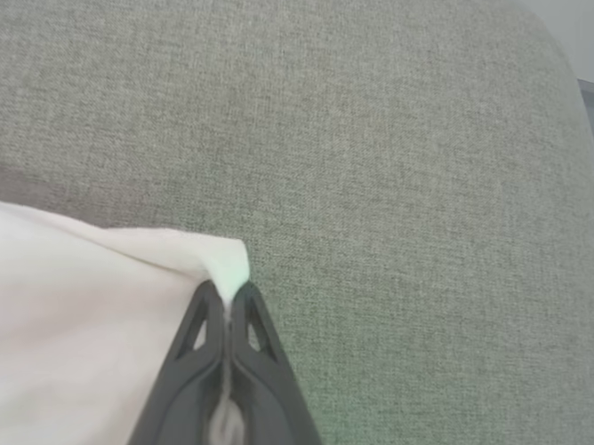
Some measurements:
Kindly provide the distance between the spot at pixel <32, 106> and the spot at pixel <297, 193>. (in metres) approximately 0.110 m
Depth to the spot at pixel <66, 61>, please. (in metres) approximately 0.167 m
So how far away from us is the spot at pixel <317, 75> in this picture in metres? approximately 0.180 m
So is the spot at pixel <243, 26> further from the camera than 0.13 m, would you say? yes
How far is the spot at pixel <317, 75> away from the spot at pixel <66, 61> in metres? approximately 0.104 m
I'd like to know the distance between the spot at pixel <125, 157> and the spot at pixel <276, 234>. (in metres) approximately 0.067 m
I'd like the distance from the camera to the spot at pixel <297, 193>. (in metres) approximately 0.163 m
camera to the spot at pixel <32, 106> distance pls
(in metres) approximately 0.158 m
